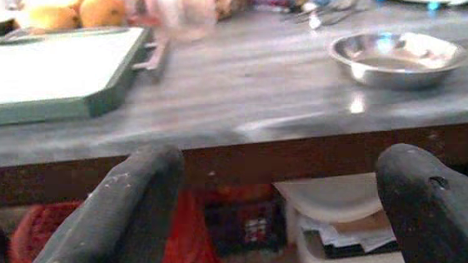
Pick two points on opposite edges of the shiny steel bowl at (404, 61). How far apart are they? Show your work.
True size ≈ 13.9 cm
Edge pixels: (338, 61), (463, 61)
Size in pixels = 463 - 338 = 125 px
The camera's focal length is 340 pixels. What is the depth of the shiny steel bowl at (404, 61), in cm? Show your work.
Distance from the camera = focal length * true size / size in pixels = 340 * 13.9 / 125 = 37.8 cm
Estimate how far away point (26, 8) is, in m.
0.623
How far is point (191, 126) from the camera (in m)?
0.309
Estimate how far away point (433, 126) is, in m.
0.336
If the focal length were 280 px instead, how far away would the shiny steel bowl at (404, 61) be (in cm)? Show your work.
Distance from the camera = focal length * true size / size in pixels = 280 * 13.9 / 125 = 31.1 cm
